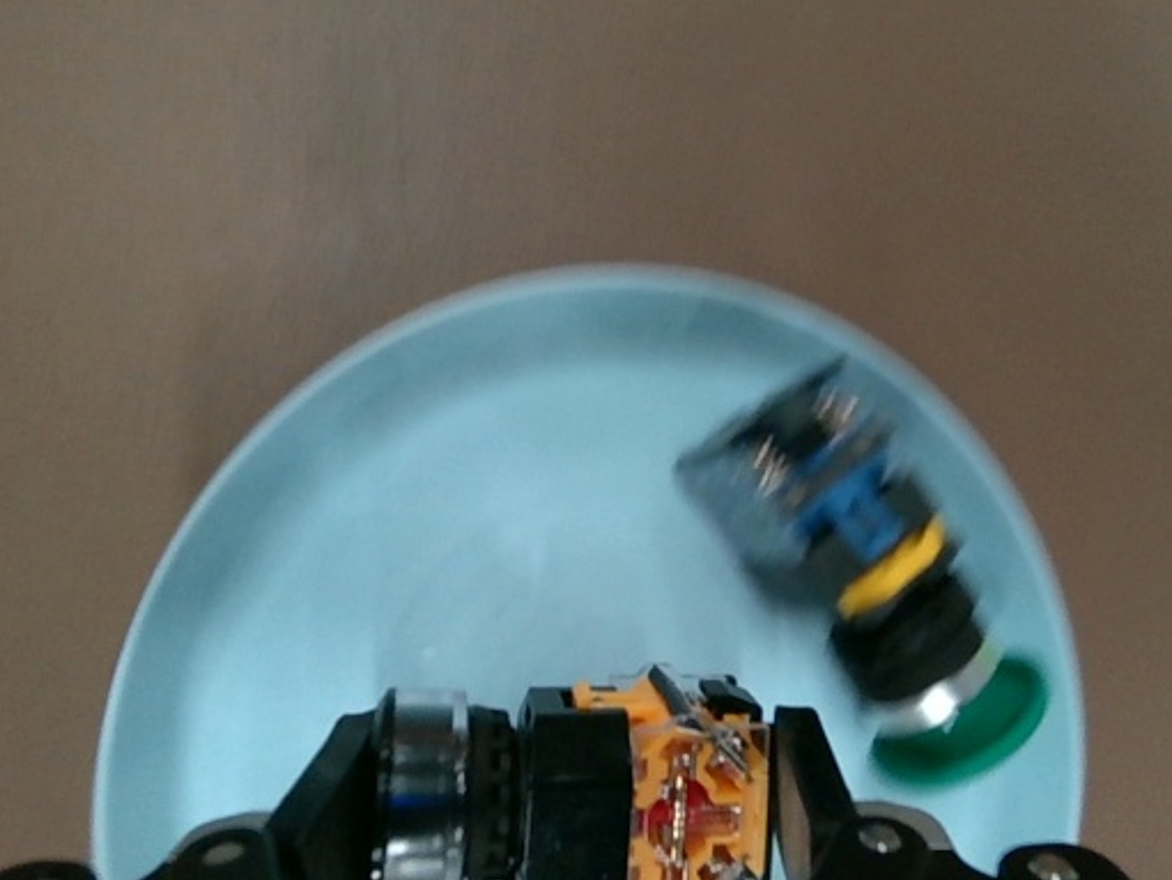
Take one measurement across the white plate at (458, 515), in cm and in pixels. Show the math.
Actual size ≈ 17.2 cm
Edges: (151, 581), (1050, 563)
Size in the image = √((1050 - 151)² + (581 - 563)²) = 899 px
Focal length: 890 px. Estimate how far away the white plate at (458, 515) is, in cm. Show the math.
Distance = focal length × actual size / size in the image = 890 × 17.2 / 899 = 17.0 cm
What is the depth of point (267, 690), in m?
0.169
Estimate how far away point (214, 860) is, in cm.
10.9
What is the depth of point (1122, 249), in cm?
22.3
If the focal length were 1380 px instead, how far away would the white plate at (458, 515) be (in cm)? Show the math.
Distance = focal length × actual size / size in the image = 1380 × 17.2 / 899 = 26.4 cm
